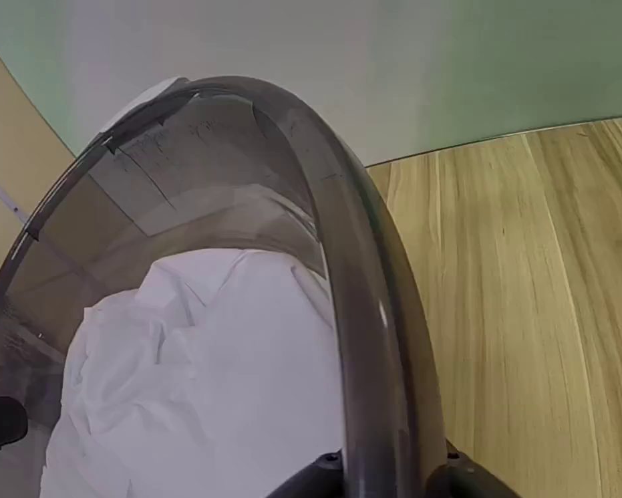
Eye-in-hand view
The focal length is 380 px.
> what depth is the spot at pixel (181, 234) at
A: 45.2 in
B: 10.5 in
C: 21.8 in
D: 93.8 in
B
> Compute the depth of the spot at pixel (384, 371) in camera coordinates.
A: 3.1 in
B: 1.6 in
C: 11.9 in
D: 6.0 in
A
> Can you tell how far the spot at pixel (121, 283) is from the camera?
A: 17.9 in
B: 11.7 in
B
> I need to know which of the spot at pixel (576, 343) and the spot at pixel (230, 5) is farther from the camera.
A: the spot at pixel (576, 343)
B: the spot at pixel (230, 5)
B
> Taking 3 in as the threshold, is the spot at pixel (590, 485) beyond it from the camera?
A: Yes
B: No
A
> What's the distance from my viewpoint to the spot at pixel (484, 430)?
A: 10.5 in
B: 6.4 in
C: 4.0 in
A
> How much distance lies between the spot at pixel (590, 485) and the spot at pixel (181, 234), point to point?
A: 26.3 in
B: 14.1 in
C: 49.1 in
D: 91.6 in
B
